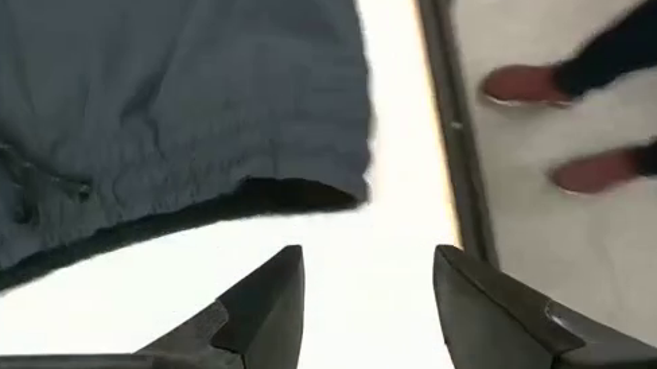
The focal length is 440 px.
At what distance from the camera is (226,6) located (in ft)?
0.906

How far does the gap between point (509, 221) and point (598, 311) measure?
31.3cm

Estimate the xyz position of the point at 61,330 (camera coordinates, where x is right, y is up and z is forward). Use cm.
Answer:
(-15.3, -8.3, 24.5)

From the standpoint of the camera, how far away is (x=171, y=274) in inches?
10.00

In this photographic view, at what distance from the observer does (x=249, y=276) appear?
0.086m

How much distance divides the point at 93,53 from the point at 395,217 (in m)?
0.212

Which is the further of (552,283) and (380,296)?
(552,283)

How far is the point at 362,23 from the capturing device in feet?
0.933

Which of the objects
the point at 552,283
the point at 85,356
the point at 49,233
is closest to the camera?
the point at 85,356

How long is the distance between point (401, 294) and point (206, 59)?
18.6cm

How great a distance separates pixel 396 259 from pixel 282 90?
0.122 meters

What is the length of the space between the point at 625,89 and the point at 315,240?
1.250m

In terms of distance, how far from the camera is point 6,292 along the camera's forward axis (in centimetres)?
24.5

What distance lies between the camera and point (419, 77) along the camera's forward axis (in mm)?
283

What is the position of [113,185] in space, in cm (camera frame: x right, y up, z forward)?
(-12.3, 0.0, 24.9)

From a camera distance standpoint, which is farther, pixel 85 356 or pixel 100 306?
pixel 100 306

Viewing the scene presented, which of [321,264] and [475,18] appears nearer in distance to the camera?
[321,264]

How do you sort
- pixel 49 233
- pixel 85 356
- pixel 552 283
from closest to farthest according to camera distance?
pixel 85 356 < pixel 49 233 < pixel 552 283

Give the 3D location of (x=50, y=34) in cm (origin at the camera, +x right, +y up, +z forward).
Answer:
(-17.1, 9.2, 26.7)

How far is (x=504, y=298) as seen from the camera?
75mm

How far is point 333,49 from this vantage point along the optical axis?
0.271m

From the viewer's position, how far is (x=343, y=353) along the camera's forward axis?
255 millimetres

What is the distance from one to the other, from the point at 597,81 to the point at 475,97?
0.280 m
